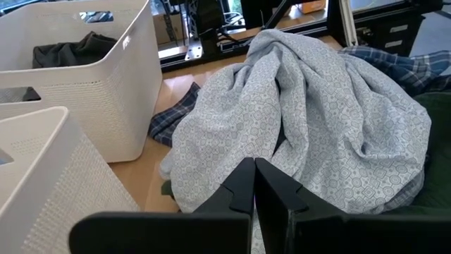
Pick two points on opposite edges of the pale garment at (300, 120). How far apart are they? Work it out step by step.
Physical size: about 24.6 cm
Edges: (181, 120), (430, 122)
Size in pixels = sqrt((430 - 181)^2 + (122 - 120)^2) = 249 px
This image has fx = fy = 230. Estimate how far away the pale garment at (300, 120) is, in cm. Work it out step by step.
Distance from the camera = focal length * physical size / size in pixels = 230 * 24.6 / 249 = 22.7 cm
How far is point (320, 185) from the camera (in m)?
0.205
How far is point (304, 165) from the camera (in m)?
0.209
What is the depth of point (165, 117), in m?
0.516
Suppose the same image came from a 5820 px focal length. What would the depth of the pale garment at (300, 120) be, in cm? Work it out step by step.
Distance from the camera = focal length * physical size / size in pixels = 5820 * 24.6 / 249 = 575.0 cm
